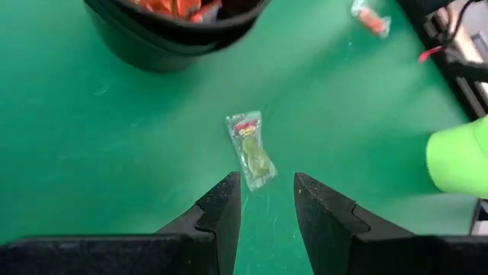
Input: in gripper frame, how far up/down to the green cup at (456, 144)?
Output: In the end effector's frame, the vertical correction needed to align with the green cup at (456, 144) is 0.081 meters down.
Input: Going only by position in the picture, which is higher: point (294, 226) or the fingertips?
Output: In the picture, the fingertips appear higher than point (294, 226).
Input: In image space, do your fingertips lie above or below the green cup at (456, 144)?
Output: The fingertips appear below the green cup at (456, 144) in the 2D image.
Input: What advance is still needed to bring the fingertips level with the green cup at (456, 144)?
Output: The axial distance from the jaws to the green cup at (456, 144) is 0.259 meters.
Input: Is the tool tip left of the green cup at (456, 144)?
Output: yes
